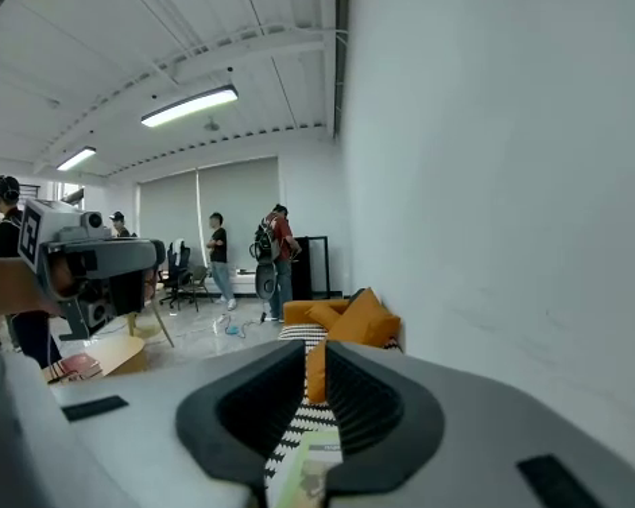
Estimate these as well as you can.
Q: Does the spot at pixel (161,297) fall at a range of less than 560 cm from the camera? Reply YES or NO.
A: YES
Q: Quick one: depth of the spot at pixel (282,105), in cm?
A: Around 224.1 cm.
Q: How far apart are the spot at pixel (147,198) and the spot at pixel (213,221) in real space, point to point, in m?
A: Looks like 2.094 m.
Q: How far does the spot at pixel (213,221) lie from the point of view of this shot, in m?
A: About 3.002 m.
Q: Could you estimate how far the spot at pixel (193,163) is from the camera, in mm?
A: Looks like 3196 mm.
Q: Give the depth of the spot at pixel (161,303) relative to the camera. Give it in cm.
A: 303.5 cm, roughly.
